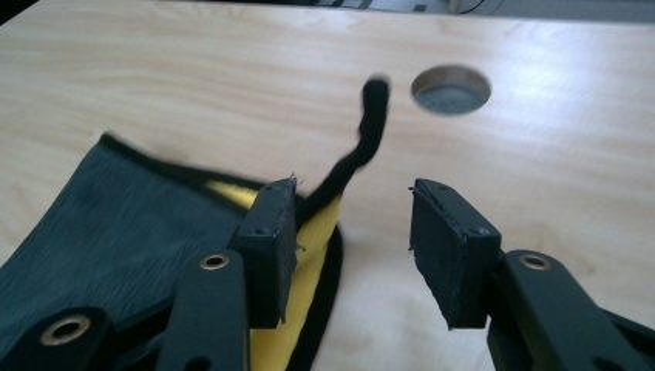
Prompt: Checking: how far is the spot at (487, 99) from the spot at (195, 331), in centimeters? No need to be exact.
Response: about 21 cm

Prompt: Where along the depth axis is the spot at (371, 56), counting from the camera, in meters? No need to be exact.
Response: about 0.25 m

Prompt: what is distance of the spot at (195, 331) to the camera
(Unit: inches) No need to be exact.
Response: about 2 in

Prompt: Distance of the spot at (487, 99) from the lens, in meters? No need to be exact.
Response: about 0.21 m

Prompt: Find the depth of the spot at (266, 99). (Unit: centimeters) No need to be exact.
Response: about 25 cm

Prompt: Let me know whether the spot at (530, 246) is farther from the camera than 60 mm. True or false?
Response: true

